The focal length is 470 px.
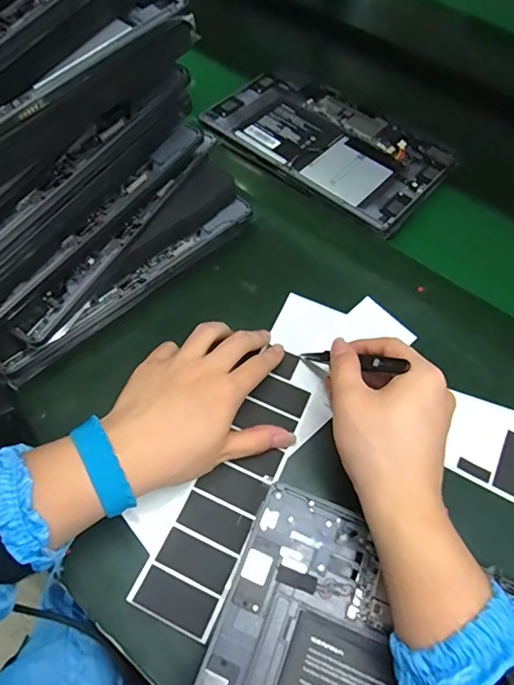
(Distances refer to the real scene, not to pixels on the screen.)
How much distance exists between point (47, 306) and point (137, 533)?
0.581 feet

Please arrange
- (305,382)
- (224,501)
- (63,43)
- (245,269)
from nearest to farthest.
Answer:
(63,43), (224,501), (305,382), (245,269)

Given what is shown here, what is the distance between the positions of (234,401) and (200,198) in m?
0.195

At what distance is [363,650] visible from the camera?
27.7 cm

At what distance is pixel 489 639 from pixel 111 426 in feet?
0.769

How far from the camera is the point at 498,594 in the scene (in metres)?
0.241

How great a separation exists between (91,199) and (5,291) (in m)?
0.090

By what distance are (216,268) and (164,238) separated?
5.8 cm

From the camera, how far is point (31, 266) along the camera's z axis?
0.329 m

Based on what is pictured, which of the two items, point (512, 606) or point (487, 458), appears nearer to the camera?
point (512, 606)

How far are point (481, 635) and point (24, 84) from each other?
36.7 centimetres

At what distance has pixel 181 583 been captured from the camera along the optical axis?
0.311 m

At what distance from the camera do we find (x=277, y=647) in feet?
0.906

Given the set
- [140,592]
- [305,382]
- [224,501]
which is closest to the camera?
[140,592]

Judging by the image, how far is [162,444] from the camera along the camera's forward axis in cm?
30.4

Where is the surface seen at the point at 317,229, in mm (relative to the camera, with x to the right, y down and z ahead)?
(59, -109, 456)

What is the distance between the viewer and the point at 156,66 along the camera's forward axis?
12.20 inches

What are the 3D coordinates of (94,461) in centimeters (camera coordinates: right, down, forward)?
(-9.8, 7.1, 28.3)

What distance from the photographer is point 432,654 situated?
22.6 centimetres

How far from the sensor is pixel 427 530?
9.86 inches

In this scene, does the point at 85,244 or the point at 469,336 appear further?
the point at 469,336

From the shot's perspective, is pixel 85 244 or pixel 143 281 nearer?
pixel 85 244

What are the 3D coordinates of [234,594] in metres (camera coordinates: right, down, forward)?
(-0.013, 0.153, 0.286)
